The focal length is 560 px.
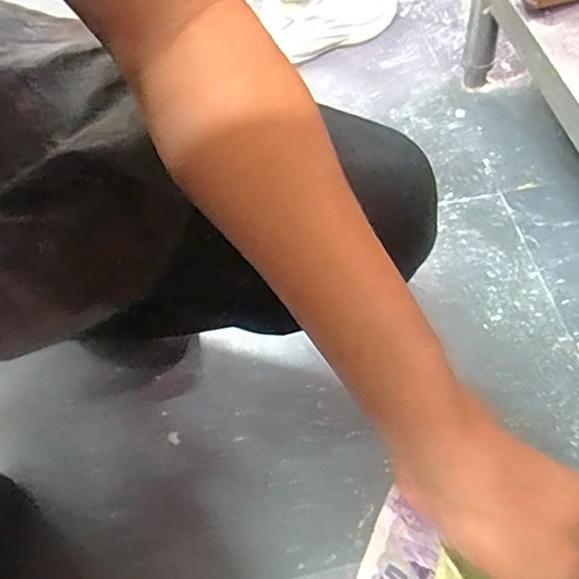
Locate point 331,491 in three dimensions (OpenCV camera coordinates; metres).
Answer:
(0.044, 0.204, 0.570)

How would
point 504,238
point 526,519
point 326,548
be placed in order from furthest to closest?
1. point 504,238
2. point 326,548
3. point 526,519

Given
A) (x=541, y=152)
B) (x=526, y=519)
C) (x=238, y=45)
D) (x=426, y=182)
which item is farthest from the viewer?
(x=541, y=152)

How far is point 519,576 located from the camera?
22.1 centimetres

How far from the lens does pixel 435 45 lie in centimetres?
98.0

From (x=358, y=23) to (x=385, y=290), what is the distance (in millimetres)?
828

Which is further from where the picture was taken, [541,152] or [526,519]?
[541,152]

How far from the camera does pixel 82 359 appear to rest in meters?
0.668

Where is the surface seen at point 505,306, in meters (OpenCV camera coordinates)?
(0.263, 0.021, 0.674)

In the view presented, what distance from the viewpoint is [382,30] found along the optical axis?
1.002m

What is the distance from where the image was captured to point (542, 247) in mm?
718

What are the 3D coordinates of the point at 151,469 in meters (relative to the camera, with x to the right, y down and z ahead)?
(-0.145, 0.190, 0.602)

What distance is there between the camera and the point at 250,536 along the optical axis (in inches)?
21.95

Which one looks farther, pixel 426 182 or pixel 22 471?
pixel 22 471

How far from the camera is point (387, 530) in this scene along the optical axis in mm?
263

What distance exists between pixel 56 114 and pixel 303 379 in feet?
1.230

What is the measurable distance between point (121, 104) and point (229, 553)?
1.369 feet

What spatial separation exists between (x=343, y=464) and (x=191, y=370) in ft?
0.679

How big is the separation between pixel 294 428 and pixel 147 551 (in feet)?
0.606

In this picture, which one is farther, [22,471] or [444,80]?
[444,80]

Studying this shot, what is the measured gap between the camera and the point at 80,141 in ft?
1.231

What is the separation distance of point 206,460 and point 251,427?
0.190 ft

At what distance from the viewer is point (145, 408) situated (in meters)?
0.641
